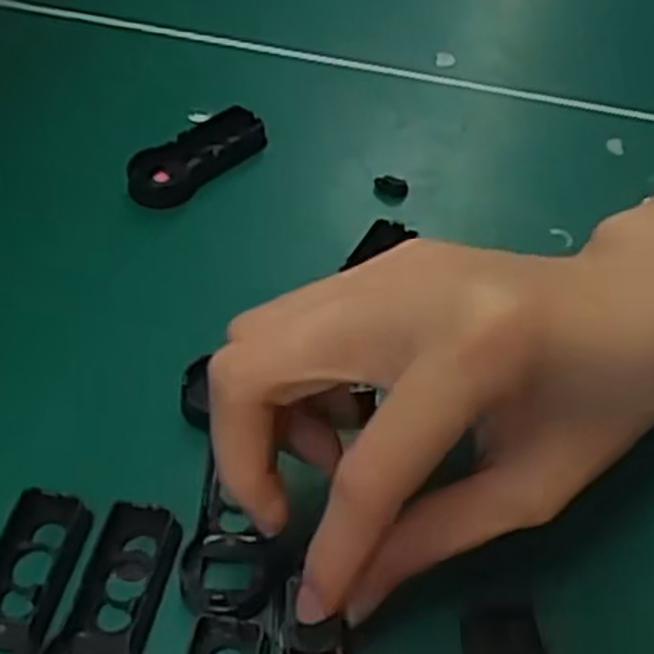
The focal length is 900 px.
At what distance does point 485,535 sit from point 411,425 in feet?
0.136

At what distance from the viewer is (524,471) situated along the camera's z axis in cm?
19.9

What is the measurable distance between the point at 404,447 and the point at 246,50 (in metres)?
0.251

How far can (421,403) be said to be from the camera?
0.179 m

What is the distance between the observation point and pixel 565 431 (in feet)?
0.648

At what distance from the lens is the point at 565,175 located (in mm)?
338

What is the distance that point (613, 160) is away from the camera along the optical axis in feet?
1.113

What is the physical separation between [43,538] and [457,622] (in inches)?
4.25

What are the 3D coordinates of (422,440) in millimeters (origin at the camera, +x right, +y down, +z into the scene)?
(19, 23, 179)

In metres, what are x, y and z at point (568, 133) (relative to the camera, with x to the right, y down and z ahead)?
(0.094, -0.075, 0.352)

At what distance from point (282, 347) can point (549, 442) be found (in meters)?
0.063

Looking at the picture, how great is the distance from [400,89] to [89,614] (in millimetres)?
245

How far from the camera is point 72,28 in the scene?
39.5cm

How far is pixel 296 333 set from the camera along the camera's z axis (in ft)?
0.623

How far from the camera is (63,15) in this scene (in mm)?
396

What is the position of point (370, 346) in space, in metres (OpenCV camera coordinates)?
(0.009, 0.004, 0.187)

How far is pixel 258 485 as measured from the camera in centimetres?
19.6

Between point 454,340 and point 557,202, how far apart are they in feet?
0.561
